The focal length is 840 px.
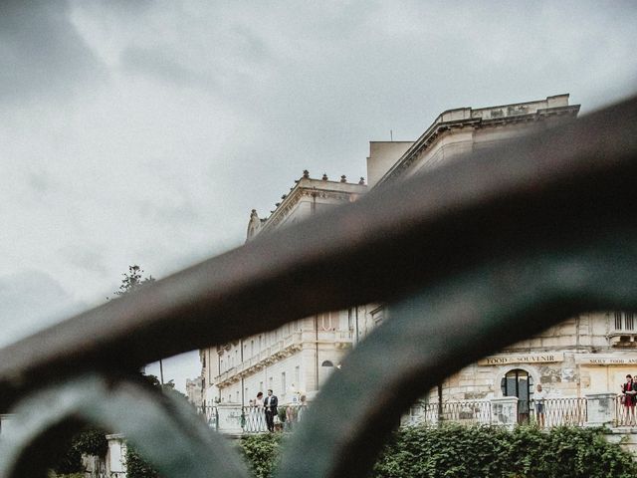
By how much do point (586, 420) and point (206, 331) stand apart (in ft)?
59.8

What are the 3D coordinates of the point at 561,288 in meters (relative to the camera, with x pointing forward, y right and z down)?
(0.39, 0.11, 0.02)

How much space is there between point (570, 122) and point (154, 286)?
10.9 inches

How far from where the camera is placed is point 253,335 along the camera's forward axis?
1.67ft

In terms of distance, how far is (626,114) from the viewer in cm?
35

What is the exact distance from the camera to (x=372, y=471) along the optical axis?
1.57 feet

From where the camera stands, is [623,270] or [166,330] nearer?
[623,270]

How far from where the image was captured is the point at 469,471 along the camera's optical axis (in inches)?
708

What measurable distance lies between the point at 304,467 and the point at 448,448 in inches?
728

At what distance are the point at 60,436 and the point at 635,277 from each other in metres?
0.46

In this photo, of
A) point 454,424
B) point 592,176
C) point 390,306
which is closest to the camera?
point 592,176

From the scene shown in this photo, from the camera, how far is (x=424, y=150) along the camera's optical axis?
2858 centimetres

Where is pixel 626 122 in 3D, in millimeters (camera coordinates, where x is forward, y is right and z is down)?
(353, 130, -49)

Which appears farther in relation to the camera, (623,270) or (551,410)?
(551,410)

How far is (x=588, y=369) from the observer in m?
24.5

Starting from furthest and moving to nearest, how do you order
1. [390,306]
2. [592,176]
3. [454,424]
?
[454,424] > [390,306] > [592,176]

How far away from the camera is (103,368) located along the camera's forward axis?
590mm

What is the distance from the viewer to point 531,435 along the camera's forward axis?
17.2 meters

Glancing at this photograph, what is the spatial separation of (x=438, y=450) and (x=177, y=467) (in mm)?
18523

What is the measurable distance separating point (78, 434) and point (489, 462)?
18.2 metres

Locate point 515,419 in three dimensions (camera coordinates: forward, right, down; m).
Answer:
(18.23, 4.29, 3.94)

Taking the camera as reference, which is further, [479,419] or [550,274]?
[479,419]

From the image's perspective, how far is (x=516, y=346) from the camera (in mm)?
422
